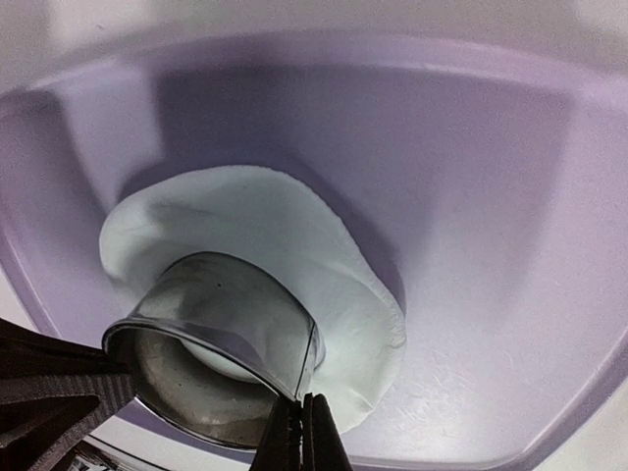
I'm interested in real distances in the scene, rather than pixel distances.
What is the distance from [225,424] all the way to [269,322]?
0.057 m

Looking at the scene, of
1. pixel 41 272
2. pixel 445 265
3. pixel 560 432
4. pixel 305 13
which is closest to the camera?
pixel 305 13

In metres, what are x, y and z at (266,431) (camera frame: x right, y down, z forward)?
(-0.010, 0.048, 0.074)

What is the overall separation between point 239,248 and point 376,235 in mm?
40

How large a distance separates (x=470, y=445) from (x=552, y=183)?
0.144 metres

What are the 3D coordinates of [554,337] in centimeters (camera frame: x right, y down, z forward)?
(8.8, 3.6, 9.4)

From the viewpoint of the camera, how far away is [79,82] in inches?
3.29

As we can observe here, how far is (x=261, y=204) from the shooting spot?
90mm

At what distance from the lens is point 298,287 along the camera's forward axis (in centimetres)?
10.0

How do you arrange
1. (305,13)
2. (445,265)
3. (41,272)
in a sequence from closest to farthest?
(305,13) < (445,265) < (41,272)

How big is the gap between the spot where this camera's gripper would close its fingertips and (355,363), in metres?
0.022

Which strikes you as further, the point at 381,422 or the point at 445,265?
the point at 381,422

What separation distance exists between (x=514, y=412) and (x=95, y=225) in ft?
0.641

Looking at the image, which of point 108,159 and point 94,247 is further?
point 94,247

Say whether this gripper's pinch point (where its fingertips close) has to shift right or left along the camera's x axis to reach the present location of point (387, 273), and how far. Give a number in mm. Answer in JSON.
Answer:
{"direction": "right", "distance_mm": 21}

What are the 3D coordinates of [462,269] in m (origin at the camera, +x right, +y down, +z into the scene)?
(0.044, 0.009, 0.089)

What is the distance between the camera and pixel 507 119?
0.216ft

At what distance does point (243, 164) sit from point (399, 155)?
4.0 cm

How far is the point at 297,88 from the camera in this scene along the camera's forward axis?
0.074 m

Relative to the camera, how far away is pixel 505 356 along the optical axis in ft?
0.338

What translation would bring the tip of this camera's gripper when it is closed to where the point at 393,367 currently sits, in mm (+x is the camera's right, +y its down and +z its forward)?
(27, -7, 13)

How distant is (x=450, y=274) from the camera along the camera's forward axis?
9.1 cm

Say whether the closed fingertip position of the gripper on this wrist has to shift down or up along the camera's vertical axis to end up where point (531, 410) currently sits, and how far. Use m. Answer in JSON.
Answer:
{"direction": "down", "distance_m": 0.029}

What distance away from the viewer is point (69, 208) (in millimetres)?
112

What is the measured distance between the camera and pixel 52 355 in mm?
83

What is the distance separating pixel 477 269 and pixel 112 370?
0.395 feet

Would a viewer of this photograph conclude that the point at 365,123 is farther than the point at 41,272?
No
